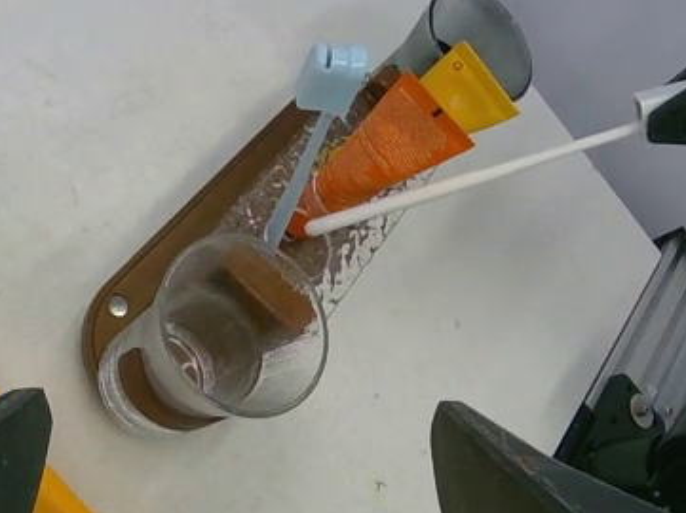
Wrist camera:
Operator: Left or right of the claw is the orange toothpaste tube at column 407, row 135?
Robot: Right.
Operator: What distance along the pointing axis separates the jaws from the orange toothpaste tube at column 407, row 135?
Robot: 21.7 cm.
